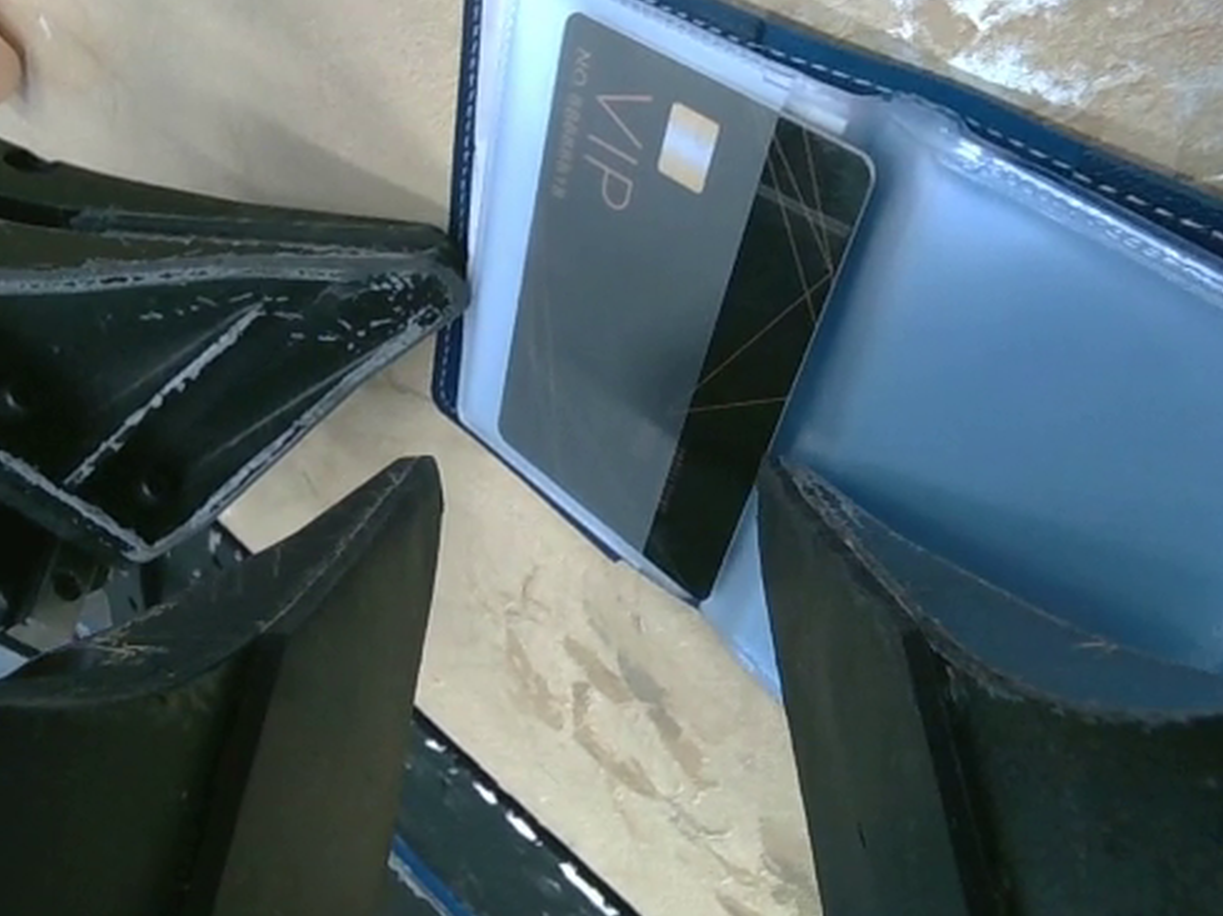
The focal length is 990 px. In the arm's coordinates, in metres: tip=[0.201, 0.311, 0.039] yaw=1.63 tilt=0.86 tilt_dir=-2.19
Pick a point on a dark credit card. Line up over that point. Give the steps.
Dark credit card: pixel (659, 321)
Going straight down, the gripper lands at: (660, 443)
Gap right in the image ≈ 0.000 m
Gap up in the image ≈ 0.021 m
Image right, in the arm's axes = (cos(yaw), sin(yaw)) = (cos(1.63), sin(1.63)) = (-0.059, 0.998)
Image up, in the arm's axes = (-sin(yaw), cos(yaw)) = (-0.998, -0.059)
Move = gap right × image right + gap up × image up = 0.000 × (-0.059, 0.998) + 0.021 × (-0.998, -0.059) = (-0.021, -0.001) m
Target = tip + move = (0.201, 0.311) + (-0.021, -0.001) = (0.180, 0.310) m
Distance to move = √((-0.021)² + (-0.001)²) = 0.021 m
Lined up already (within 0.02 m)? 0.021 ≥ 0.02, so no
